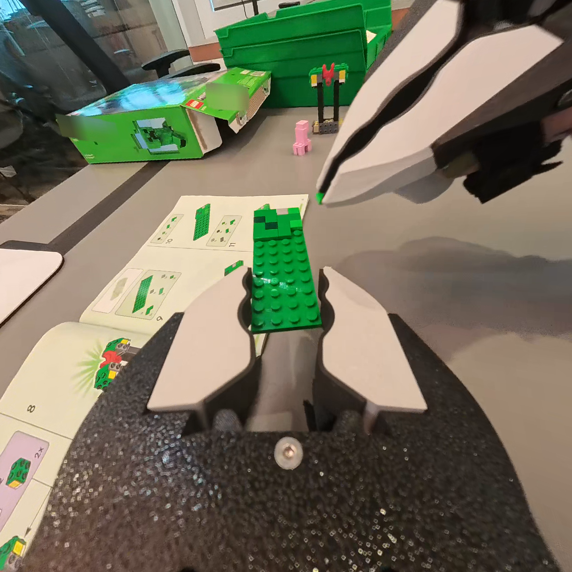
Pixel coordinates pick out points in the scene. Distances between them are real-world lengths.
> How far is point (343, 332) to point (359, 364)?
1.4 centimeters
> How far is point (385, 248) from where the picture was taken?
22.1 centimeters
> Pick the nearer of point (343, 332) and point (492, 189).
point (343, 332)
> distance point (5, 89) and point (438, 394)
394.3 centimeters
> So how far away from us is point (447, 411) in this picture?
6.1 centimeters
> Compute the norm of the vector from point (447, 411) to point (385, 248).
18.1 centimeters
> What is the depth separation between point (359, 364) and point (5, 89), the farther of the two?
218.5 centimeters
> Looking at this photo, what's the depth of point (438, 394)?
6.5 centimeters
